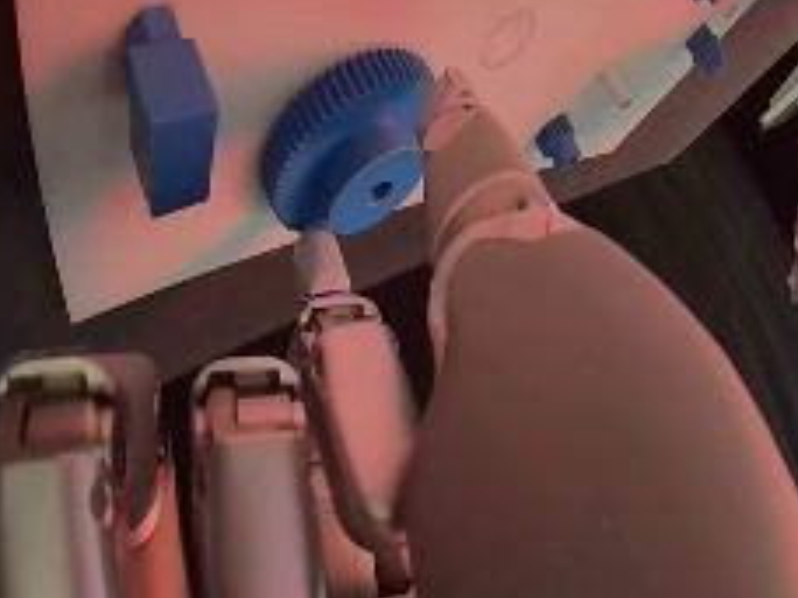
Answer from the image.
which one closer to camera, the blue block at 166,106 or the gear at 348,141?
The blue block is the nearer one.
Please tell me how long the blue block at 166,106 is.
I'd put the blue block at 166,106 at 3.1 cm.
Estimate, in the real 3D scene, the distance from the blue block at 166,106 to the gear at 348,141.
roughly 6.3 cm
